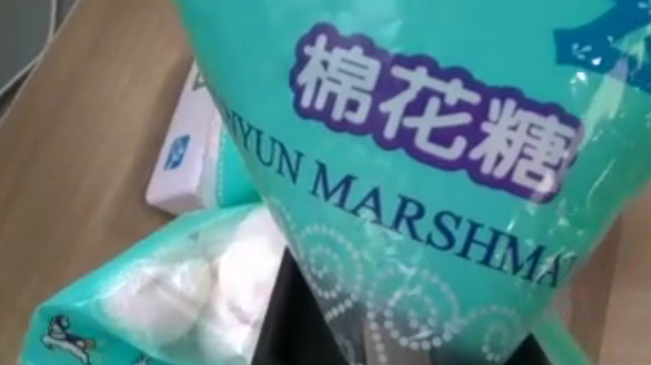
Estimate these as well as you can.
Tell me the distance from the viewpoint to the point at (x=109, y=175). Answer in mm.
About 304 millimetres.
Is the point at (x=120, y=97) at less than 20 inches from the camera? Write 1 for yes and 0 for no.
1
